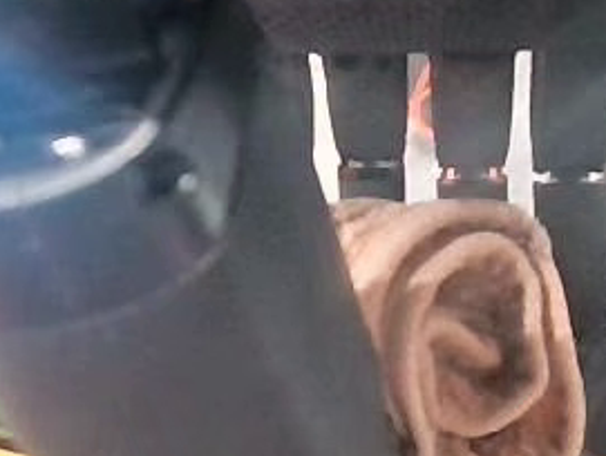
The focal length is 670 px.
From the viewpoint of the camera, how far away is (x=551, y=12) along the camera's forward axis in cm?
6.4

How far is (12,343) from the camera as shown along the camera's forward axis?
0.187ft

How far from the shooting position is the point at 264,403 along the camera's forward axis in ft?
0.20

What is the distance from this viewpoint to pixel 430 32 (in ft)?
0.23

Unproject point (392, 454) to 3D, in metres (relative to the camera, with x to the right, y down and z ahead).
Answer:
(0.010, 0.026, 0.076)

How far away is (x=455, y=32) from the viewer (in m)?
0.07

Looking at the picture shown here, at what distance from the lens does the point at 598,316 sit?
0.365 feet

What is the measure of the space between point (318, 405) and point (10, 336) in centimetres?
2.7

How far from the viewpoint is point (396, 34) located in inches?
2.75

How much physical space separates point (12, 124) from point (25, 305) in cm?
1.4

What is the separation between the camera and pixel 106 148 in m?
0.05

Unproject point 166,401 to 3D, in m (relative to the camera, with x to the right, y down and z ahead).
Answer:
(-0.012, 0.015, 0.060)

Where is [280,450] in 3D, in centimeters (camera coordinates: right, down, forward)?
(-0.2, 2.1, 6.4)

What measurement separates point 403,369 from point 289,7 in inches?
1.70

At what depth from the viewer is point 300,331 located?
6.2 cm
